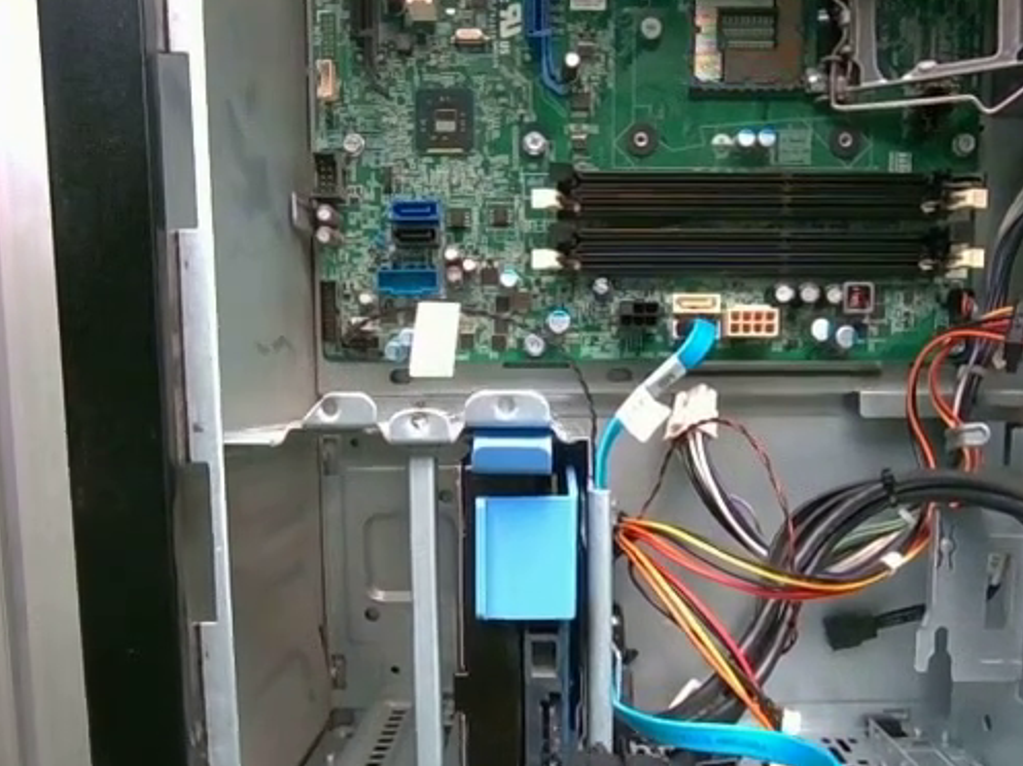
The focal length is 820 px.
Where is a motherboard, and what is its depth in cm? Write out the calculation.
Location: (602, 163)
Edges: (315, 168), (976, 168)
Size in the image = 976 - 315 = 661 px
Physical size: about 24.0 cm
Depth = focal length * physical size / size in the image = 820 * 24.0 / 661 = 29.8 cm
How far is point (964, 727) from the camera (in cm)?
31.3
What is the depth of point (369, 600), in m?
0.328
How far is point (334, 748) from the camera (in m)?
0.284
